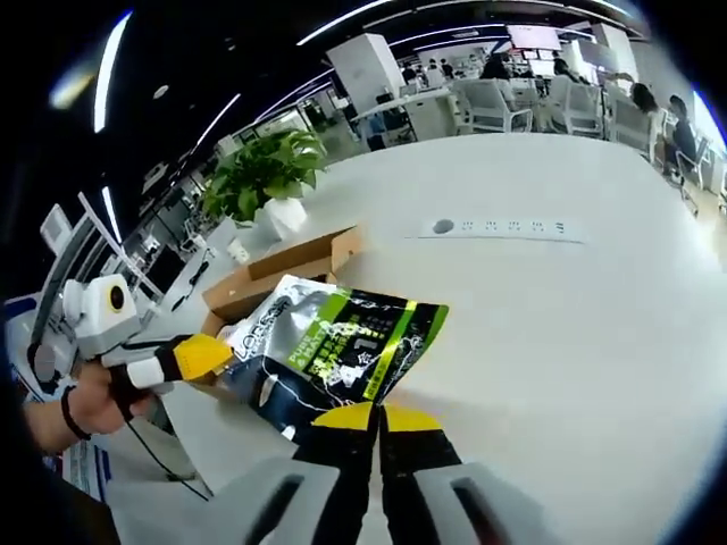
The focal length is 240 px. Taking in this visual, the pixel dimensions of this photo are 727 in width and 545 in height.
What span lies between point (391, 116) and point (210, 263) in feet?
13.140

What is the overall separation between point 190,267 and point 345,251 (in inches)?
51.74

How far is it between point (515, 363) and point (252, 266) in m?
0.537

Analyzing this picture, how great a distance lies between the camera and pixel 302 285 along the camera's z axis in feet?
0.655

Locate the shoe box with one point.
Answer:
(280,270)

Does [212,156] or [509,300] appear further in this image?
[212,156]

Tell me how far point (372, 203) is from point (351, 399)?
1.723ft

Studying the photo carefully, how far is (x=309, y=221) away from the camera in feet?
2.143

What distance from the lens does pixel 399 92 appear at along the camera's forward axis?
11.397 ft

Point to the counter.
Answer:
(545,318)

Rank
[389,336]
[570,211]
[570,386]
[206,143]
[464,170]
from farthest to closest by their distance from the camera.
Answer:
[206,143] → [464,170] → [570,211] → [570,386] → [389,336]

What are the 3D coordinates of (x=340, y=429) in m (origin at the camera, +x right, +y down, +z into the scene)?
(-0.014, 0.055, 0.083)

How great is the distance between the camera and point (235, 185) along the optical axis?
0.483 m

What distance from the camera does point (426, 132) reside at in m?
2.557

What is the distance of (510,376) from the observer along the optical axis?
211 mm

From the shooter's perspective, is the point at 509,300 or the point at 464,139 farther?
the point at 464,139

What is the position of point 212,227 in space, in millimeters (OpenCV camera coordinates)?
(-3866, -1524, 4563)

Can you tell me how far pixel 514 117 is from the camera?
1.445 meters

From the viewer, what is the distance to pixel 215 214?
522mm
